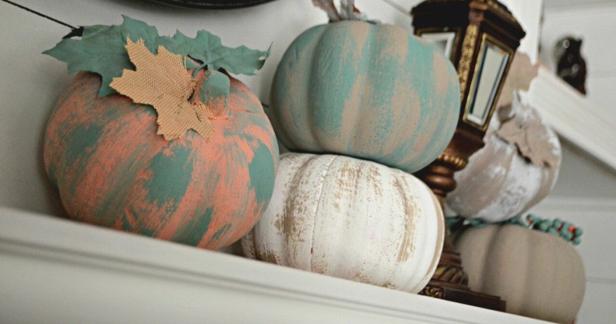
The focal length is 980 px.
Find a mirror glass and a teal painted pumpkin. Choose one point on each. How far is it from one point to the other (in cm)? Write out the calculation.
Mirror glass: at (486, 81), depth: about 108.7 cm
Teal painted pumpkin: at (159, 168), depth: about 69.2 cm
Offset across the image: about 31.7 cm
Depth offset = 108.7 - 69.2 = 39.5 cm
Straight-line distance = sqrt(offset across the image^2 + depth offset^2) = sqrt(31.7^2 + 39.5^2) = 50.6 cm
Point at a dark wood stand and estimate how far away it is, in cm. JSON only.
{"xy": [451, 259], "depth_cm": 105.3}
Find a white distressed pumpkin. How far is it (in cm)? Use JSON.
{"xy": [351, 221], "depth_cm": 83.4}
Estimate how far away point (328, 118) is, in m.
0.89
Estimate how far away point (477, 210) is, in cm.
123.6
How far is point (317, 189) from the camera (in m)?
0.85
